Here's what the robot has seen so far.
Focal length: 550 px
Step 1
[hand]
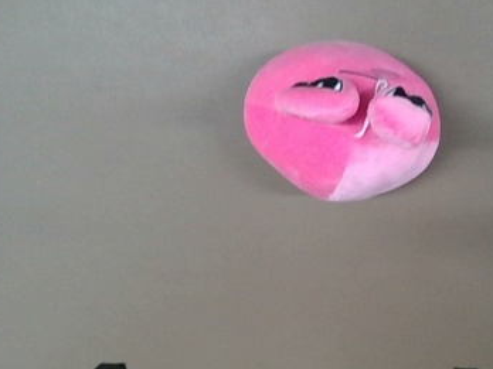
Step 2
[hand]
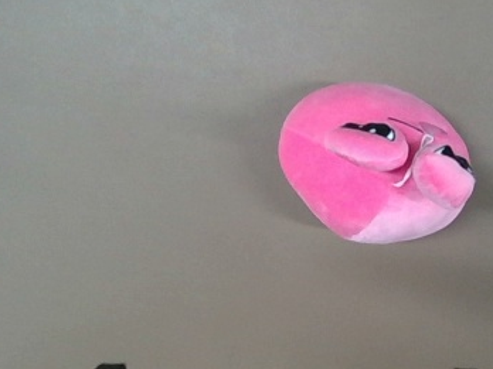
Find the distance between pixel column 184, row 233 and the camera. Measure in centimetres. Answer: about 63.1 cm
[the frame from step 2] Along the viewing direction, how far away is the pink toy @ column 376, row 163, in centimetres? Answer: about 39.4 cm
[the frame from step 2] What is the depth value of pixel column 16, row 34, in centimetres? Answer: about 63.5 cm
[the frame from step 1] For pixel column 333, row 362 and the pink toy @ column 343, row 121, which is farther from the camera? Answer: pixel column 333, row 362
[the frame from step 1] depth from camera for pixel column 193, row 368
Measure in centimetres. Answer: about 67.5 cm
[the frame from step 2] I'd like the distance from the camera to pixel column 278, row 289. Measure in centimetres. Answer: about 61.8 cm
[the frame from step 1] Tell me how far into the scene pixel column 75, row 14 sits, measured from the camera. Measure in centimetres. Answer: about 61.7 cm
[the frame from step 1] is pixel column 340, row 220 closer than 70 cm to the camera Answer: yes
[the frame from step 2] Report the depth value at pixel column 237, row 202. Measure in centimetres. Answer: about 61.3 cm
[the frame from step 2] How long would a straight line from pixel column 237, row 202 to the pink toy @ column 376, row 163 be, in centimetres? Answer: about 24.5 cm
